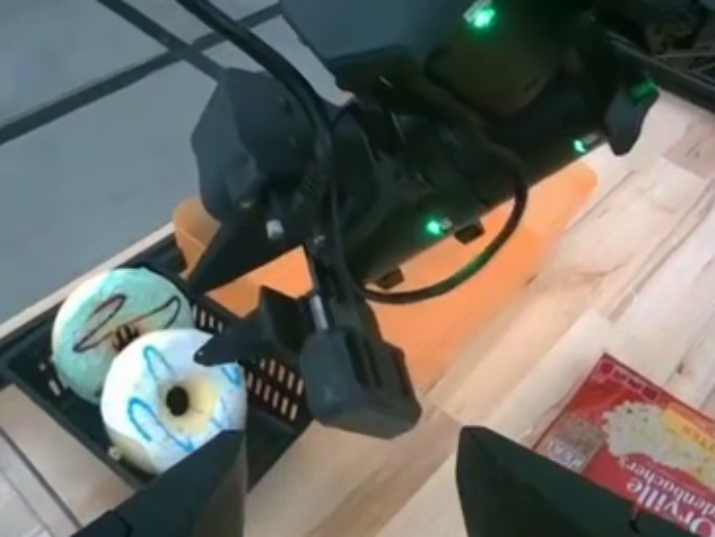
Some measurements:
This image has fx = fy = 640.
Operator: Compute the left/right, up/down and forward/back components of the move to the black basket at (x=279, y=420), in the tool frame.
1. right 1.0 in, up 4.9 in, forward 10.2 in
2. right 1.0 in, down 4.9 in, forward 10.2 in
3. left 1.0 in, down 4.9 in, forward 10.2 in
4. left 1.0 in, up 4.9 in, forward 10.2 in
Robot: 3
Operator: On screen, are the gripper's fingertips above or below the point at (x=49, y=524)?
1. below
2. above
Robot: 2
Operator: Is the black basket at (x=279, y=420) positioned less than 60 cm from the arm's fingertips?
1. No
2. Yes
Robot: 2
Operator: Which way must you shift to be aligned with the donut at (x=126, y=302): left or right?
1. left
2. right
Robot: 1
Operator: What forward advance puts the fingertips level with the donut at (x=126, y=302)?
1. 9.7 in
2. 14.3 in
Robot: 1
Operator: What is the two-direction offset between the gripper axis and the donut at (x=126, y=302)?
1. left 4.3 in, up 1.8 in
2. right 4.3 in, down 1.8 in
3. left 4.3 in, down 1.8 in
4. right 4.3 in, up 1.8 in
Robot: 3
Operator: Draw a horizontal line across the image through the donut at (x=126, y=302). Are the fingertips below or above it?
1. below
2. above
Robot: 1
